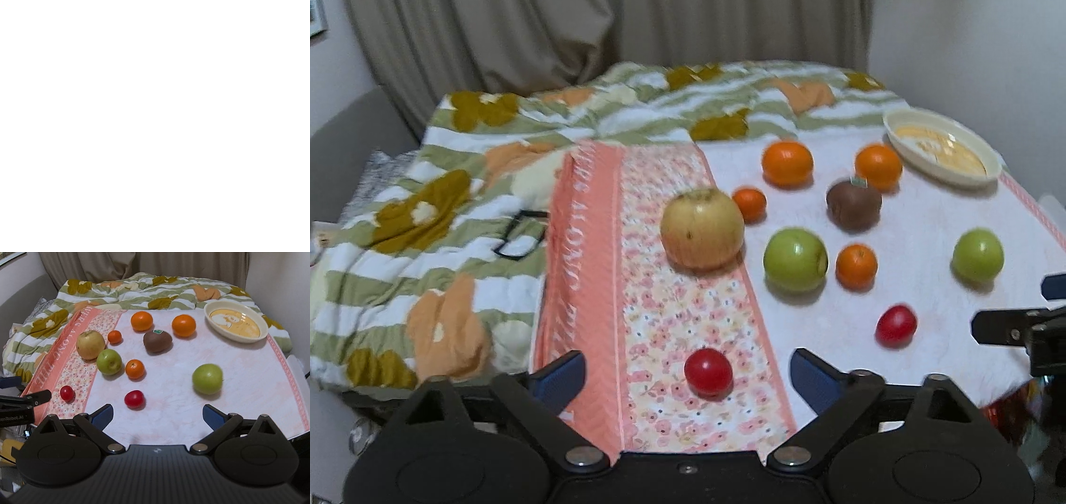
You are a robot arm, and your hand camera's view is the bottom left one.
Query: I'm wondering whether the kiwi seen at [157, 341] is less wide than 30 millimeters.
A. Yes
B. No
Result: B.
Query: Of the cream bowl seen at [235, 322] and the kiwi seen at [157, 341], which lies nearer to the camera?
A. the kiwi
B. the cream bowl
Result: A.
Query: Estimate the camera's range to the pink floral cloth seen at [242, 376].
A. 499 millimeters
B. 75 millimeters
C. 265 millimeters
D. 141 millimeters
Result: C.
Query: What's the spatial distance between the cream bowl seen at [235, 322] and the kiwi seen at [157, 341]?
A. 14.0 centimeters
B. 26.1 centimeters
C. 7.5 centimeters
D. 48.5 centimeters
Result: B.
